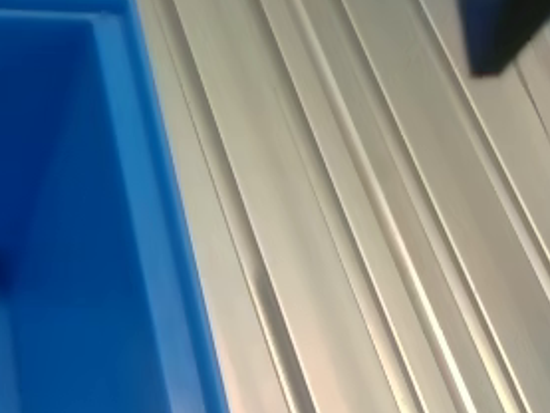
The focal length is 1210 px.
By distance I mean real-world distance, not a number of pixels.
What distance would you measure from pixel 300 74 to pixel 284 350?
12.7 centimetres

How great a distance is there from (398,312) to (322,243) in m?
0.036

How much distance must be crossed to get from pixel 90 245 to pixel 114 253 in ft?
0.066

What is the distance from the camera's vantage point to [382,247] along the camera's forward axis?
459 mm

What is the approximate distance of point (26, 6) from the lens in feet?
0.971

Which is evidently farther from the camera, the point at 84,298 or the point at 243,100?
the point at 243,100

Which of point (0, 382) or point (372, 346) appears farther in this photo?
point (372, 346)

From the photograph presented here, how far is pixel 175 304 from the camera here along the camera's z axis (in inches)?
10.56

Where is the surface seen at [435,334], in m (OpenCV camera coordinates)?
(0.056, 0.045, 0.447)

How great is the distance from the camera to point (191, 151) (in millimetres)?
449

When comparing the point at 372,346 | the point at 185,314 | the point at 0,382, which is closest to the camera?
the point at 185,314

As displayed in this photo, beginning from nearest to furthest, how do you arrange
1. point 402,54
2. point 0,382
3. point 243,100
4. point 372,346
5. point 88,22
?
point 88,22 → point 0,382 → point 372,346 → point 243,100 → point 402,54

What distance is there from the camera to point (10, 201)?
0.359 meters

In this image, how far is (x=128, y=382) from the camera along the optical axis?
28.0cm

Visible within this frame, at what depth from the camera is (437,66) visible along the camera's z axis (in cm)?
52.6

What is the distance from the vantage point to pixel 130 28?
30.2 centimetres

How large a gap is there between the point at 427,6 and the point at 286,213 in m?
0.146

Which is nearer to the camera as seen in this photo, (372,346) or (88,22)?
(88,22)

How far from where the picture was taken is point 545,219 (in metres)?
0.500

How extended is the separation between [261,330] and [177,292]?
152 mm

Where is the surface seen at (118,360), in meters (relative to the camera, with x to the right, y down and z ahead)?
(-0.037, 0.036, 0.287)

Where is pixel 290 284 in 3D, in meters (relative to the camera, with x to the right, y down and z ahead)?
(0.005, 0.027, 0.434)
